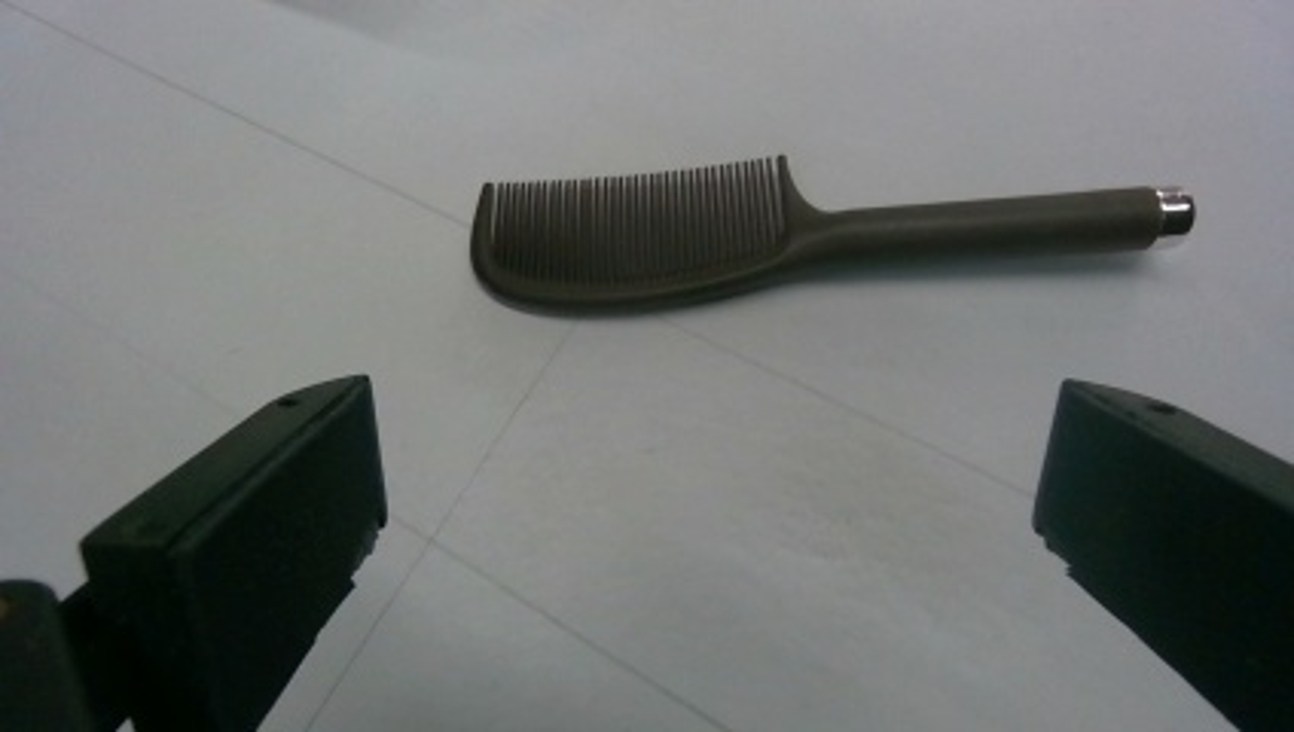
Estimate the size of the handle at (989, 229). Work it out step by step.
Actual size: about 11.4 cm
Opposite edges: (794, 245), (1192, 214)
Apparent size = sqrt((1192 - 794)^2 + (245 - 214)^2) = 399 px
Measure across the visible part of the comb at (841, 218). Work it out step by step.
Actual size: about 21.5 cm
Opposite edges: (475, 253), (1170, 188)
Apparent size = sqrt((1170 - 475)^2 + (253 - 188)^2) = 698 px
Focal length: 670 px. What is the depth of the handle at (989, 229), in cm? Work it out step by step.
Depth = focal length * actual size / apparent size = 670 * 11.4 / 399 = 19.1 cm
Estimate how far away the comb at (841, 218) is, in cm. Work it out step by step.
Depth = focal length * actual size / apparent size = 670 * 21.5 / 698 = 20.6 cm
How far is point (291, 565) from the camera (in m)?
0.071
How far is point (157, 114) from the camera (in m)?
0.260
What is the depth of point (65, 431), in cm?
21.1
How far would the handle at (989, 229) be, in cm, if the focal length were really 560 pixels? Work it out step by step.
Depth = focal length * actual size / apparent size = 560 * 11.4 / 399 = 16.0 cm
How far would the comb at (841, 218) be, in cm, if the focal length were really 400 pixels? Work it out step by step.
Depth = focal length * actual size / apparent size = 400 * 21.5 / 698 = 12.3 cm
